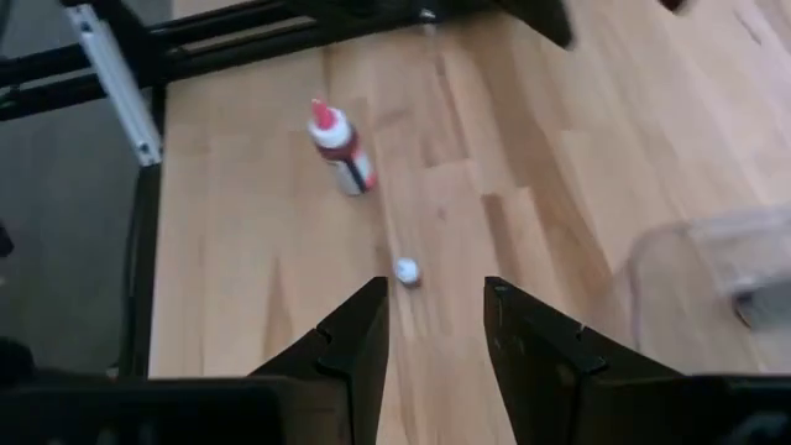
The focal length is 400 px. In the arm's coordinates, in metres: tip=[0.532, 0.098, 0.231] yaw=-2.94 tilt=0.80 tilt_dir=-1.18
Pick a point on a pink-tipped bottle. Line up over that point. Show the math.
Pink-tipped bottle: at (334, 134)
Spot straight below the gripper: (471, 362)
Error right in the image ≈ -0.084 m
Error up in the image ≈ 0.151 m
Image right, in the arm's axes = (cos(yaw), sin(yaw)) = (cos(-2.94), sin(-2.94)) = (-0.980, -0.200)
Image up, in the arm's axes = (-sin(yaw), cos(yaw)) = (0.200, -0.980)
Move = error right * image right + error up * image up = -0.084 * (-0.980, -0.200) + 0.151 * (0.200, -0.980) = (0.113, -0.131) m
Goal = tip + move = (0.532, 0.098) + (0.113, -0.131) = (0.645, -0.033) m
Distance to move = sqrt(0.113^2 + (-0.131)^2) = 0.173 m
Lined up before moving (within 0.02 m)? 0.173 >= 0.02, so no
